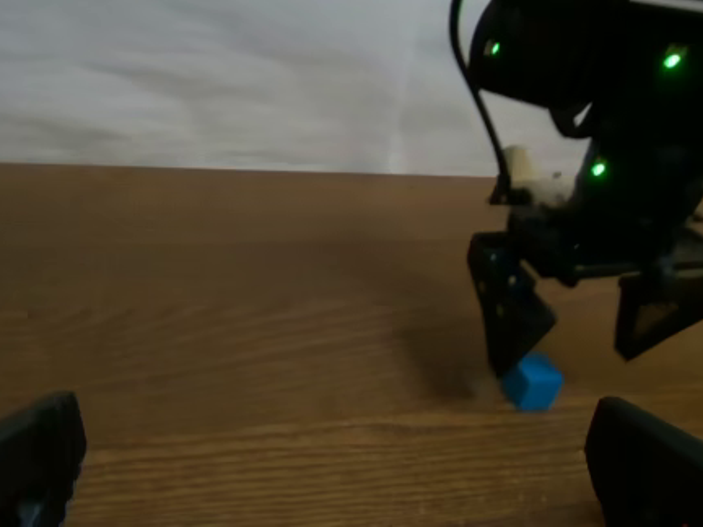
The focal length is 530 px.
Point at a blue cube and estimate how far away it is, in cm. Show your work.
Location: (532, 381)
Opposite edges: (514, 403), (552, 365)
Size in pixels = √((552 - 514)² + (403 - 365)²) = 54 px
Physical size ≈ 3.6 cm
Depth = focal length × physical size / size in pixels = 530 × 3.6 / 54 = 35.3 cm
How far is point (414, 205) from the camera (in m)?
0.613
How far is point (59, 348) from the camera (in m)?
0.345
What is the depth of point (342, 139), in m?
0.650
